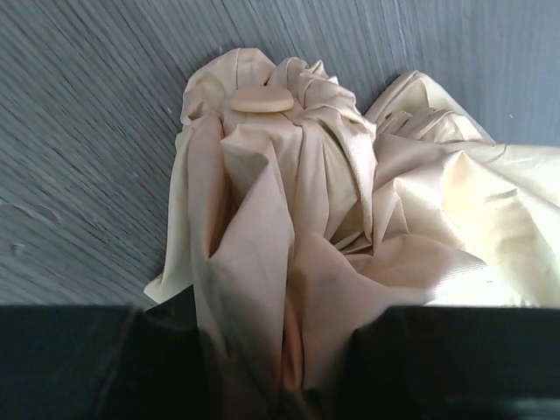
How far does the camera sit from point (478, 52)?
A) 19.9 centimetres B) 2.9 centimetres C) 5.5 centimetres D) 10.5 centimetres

A

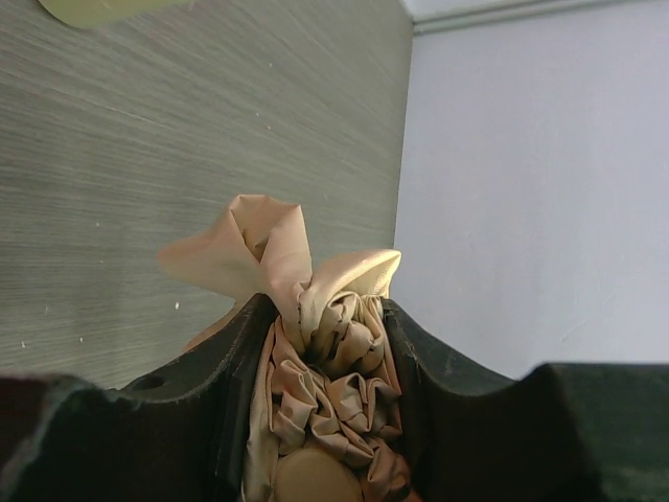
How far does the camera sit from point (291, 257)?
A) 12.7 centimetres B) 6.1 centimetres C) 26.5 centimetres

A

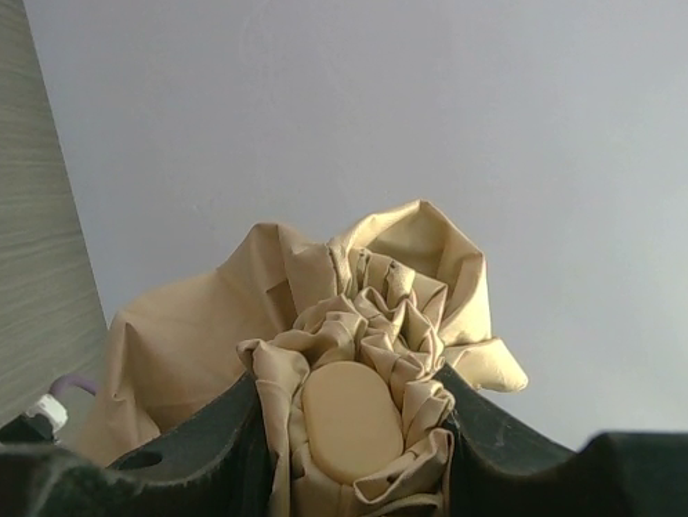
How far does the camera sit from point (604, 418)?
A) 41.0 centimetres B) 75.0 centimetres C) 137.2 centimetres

B

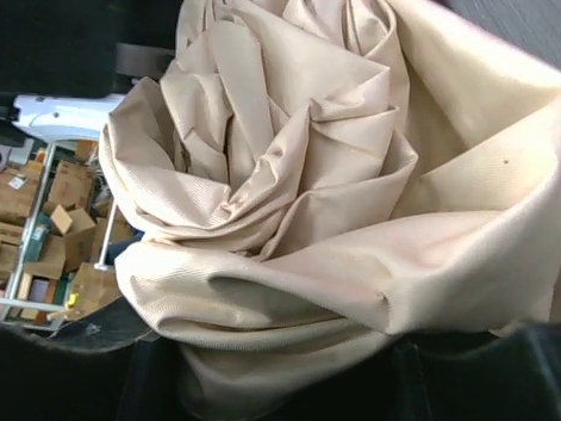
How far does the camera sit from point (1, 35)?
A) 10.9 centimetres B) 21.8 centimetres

A

